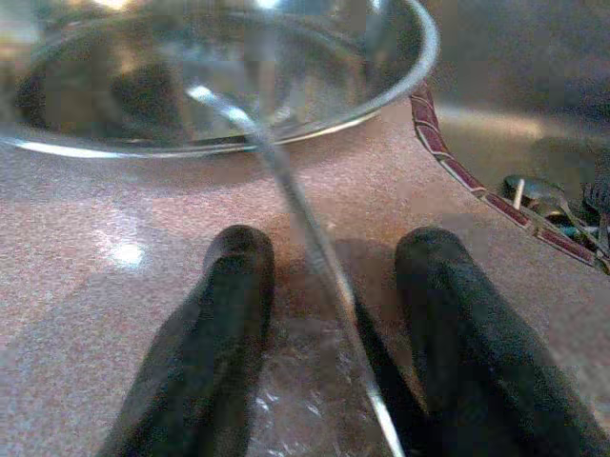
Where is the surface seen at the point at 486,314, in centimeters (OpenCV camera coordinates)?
(2.9, 1.4, 6.4)

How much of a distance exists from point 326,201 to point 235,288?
2.22 inches

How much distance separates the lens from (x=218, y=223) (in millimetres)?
116

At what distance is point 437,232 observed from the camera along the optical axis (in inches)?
3.81

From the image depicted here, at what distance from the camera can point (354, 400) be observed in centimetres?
8.4

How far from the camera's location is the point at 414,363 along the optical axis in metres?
0.089

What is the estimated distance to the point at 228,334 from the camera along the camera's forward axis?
0.065 metres

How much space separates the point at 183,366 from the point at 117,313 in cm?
5.0

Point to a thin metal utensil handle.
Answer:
(319, 244)

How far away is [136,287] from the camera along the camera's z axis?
4.07 inches

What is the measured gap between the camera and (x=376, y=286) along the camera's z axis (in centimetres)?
11.0

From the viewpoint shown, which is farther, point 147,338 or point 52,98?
point 52,98

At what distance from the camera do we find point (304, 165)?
0.445 ft

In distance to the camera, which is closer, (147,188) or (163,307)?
(163,307)

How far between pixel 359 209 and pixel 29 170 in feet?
0.365

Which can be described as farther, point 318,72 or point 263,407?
point 318,72

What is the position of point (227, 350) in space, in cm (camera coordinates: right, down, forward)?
(-1.4, 2.0, 6.2)

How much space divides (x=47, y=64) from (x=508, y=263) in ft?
0.616
